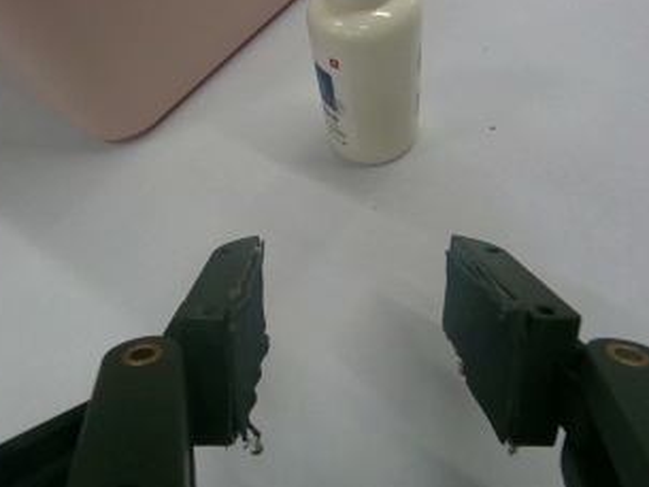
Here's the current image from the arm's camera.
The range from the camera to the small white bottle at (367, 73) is 125 mm.
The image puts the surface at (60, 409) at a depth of 131 mm.
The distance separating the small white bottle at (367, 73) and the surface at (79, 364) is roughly 121 mm.
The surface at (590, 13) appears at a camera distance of 179 mm.
